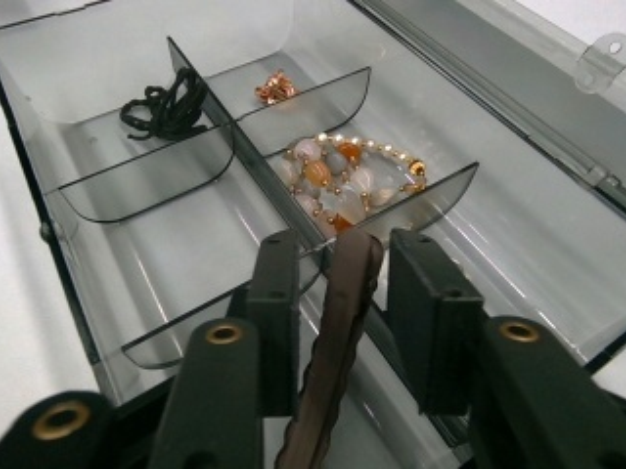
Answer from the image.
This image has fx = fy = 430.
The range from the camera to point (405, 61) is 0.15m.
The range from the camera to point (126, 108) is 0.18m.
The range from the camera to point (523, 301) is 0.14m.
